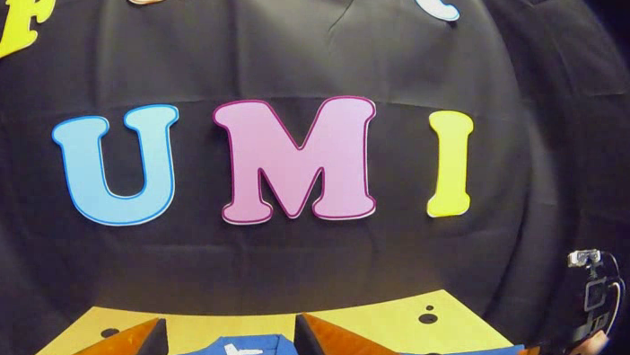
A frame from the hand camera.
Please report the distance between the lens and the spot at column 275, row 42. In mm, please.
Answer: 559 mm
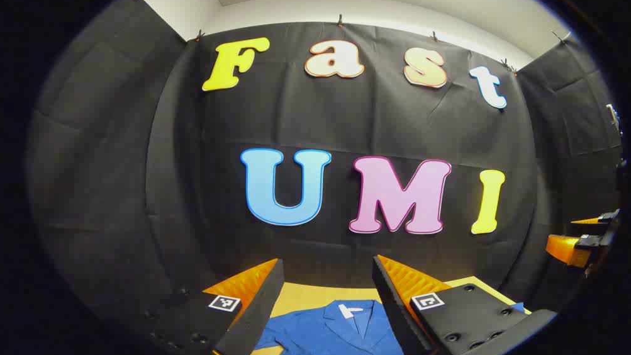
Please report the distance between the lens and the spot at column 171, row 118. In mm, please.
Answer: 688 mm
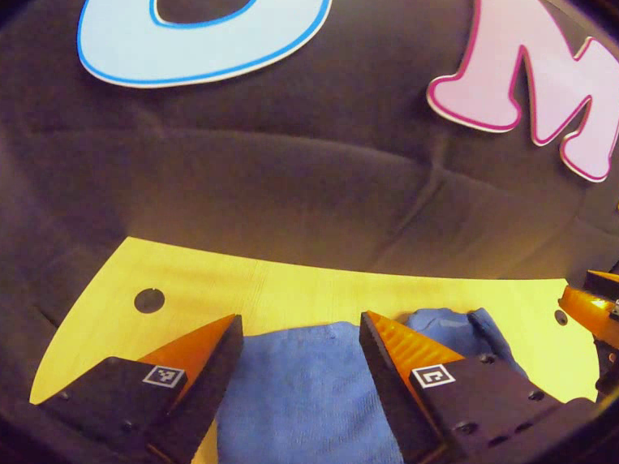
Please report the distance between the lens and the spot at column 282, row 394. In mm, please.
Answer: 254 mm
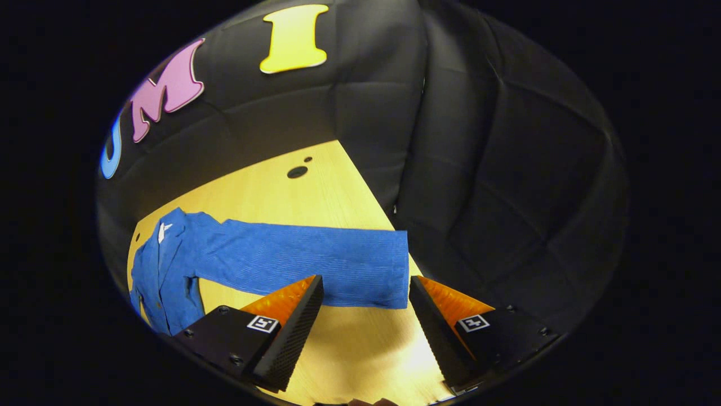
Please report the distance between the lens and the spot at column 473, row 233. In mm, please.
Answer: 561 mm
